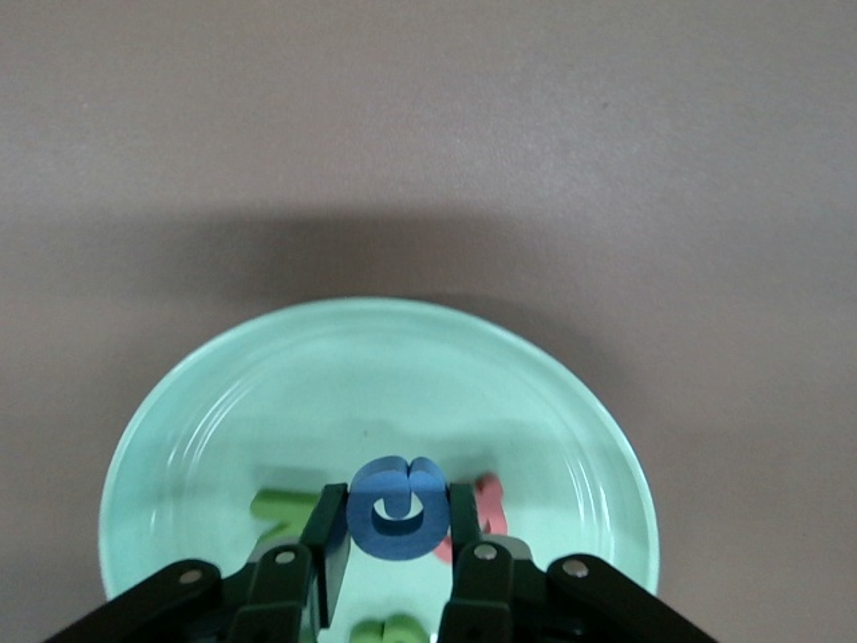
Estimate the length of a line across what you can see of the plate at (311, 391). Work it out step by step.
Real span: about 17.7 cm
Edge pixels: (117, 449), (628, 444)
Span in the image = sqrt((628 - 117)^2 + (449 - 444)^2) = 511 px
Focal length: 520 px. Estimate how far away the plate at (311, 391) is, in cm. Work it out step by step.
Depth = focal length * real span / span in the image = 520 * 17.7 / 511 = 18.0 cm
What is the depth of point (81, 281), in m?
0.190
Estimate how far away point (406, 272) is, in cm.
18.6
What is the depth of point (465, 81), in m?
0.171
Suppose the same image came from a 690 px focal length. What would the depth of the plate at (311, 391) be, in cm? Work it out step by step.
Depth = focal length * real span / span in the image = 690 * 17.7 / 511 = 23.9 cm
